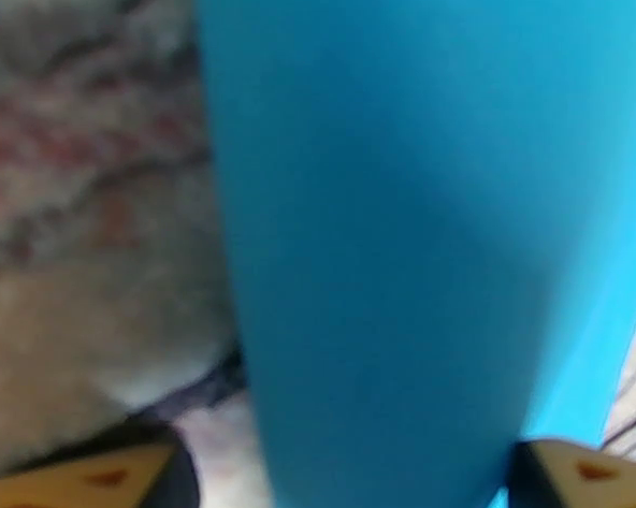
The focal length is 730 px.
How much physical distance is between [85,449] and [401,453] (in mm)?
41

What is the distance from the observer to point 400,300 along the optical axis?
0.065 meters

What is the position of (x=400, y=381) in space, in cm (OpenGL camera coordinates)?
(0.8, -1.3, -7.1)

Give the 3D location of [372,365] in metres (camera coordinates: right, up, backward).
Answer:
(0.005, -0.011, -0.069)

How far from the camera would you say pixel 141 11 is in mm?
64

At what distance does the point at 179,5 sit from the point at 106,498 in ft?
0.183

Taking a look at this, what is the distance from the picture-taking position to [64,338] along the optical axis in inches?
3.11

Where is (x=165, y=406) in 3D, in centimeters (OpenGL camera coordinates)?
(-2.0, -2.1, -9.1)

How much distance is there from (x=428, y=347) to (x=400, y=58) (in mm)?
29

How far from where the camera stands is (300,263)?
6.4 centimetres

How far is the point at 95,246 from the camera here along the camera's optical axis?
0.246ft

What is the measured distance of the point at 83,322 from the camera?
0.079 metres

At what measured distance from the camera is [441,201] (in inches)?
2.40

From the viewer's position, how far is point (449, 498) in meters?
0.085

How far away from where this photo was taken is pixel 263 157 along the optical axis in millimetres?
60

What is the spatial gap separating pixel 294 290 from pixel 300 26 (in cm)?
2.5

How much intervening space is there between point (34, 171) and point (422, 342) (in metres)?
0.041
